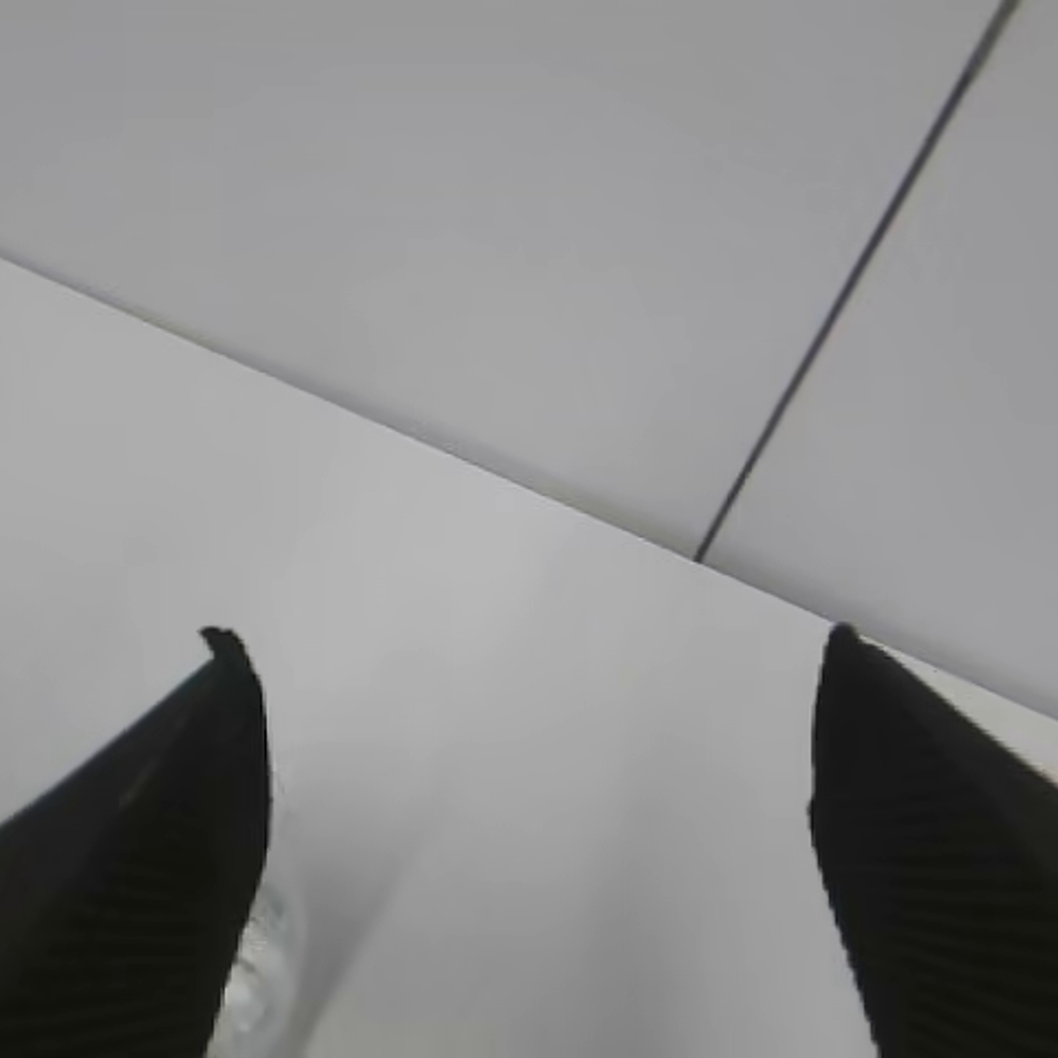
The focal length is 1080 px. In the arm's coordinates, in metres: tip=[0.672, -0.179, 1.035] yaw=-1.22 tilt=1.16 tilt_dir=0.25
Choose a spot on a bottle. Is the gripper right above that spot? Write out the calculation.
Bottle: pixel (265, 970)
Spot straight below the gripper: below the image
Gap right in the image ≈ -0.030 m
Gap up in the image ≈ 0.050 m
Image right, in the arm's axes = (cos(yaw), sin(yaw)) = (cos(-1.22), sin(-1.22)) = (0.344, -0.939)
Image up, in the arm's axes = (-sin(yaw), cos(yaw)) = (0.939, 0.344)
Move = gap right * image right + gap up * image up = -0.030 * (0.344, -0.939) + 0.050 * (0.939, 0.344) = (0.037, 0.045) m
New position = tip + move = (0.672, -0.179) + (0.037, 0.045) = (0.709, -0.134) m
Length of the move = sqrt(0.037^2 + 0.045^2) = 0.058 m
Lined up (within 0.02 m)? 0.058 >= 0.02, so no
